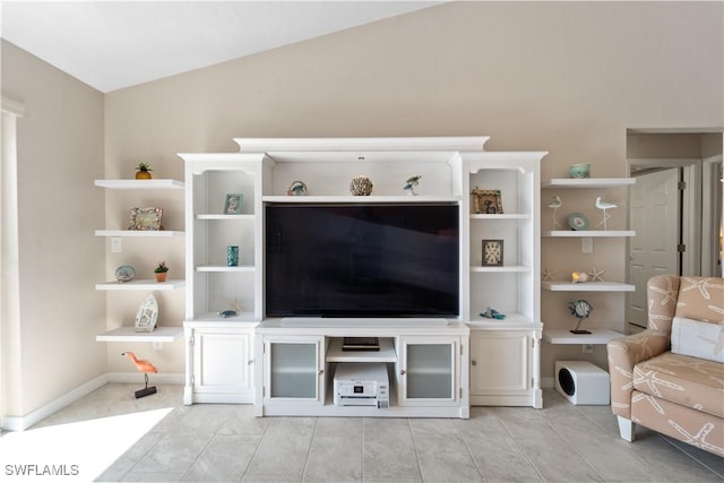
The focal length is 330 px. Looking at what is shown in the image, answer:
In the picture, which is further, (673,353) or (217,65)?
(217,65)

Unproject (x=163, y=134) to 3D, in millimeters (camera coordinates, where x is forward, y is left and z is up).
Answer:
(2742, 1658, 897)

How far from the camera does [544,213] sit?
2.71m

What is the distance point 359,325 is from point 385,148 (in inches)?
51.6

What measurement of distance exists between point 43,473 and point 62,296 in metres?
1.16

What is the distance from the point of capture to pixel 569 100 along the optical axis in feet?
8.80

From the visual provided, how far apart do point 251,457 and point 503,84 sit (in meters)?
3.17

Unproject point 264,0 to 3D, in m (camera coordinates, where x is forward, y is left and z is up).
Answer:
(2.20, 0.66, 1.61)

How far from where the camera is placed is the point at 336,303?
2.43 metres

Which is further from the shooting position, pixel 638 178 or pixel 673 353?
pixel 638 178

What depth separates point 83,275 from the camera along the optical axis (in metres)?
2.54

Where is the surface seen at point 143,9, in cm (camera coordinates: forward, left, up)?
(208, 138, 147)

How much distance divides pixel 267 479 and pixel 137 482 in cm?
65

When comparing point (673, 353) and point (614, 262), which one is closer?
point (673, 353)

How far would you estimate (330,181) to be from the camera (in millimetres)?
2682

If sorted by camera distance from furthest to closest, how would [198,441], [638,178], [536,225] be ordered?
[638,178]
[536,225]
[198,441]

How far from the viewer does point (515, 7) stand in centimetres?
266

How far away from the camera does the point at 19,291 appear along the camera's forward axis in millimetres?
2102

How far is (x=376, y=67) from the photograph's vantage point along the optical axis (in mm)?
2705

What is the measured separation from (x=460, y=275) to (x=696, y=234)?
9.76 feet

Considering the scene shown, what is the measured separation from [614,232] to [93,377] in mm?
4194

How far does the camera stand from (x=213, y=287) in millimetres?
2705

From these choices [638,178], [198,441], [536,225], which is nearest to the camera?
[198,441]
